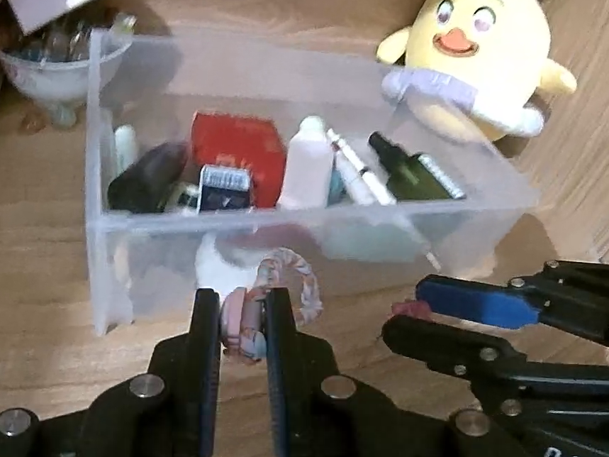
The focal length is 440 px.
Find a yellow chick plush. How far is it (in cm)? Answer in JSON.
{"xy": [479, 68], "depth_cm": 34.0}
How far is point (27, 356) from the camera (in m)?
0.17
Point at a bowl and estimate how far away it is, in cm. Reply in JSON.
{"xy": [47, 79], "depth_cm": 26.5}
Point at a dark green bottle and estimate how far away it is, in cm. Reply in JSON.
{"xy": [408, 174], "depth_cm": 28.8}
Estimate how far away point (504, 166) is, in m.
0.25
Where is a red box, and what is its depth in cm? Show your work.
Position in the image: (242, 153)
Edge pixels: (191, 150), (285, 168)
Span in pixels = √((285 − 191)² + (168 − 150)²) = 96 px
True span ≈ 5.9 cm
Depth = focal length × true span / span in pixels = 440 × 5.9 / 96 = 27.0 cm
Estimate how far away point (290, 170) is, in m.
0.26
